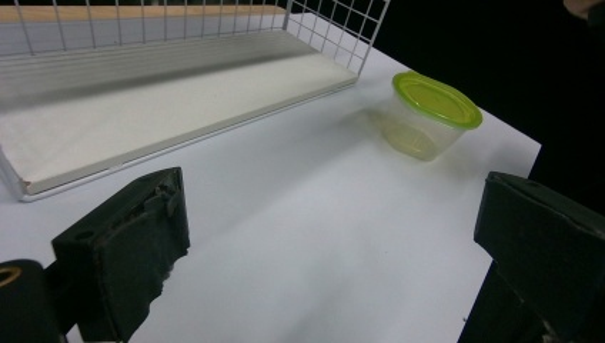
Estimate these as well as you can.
The real width of the yellow-green container is roughly 8.0 cm.
The distance from the camera to the yellow-green container is 30.3 cm.
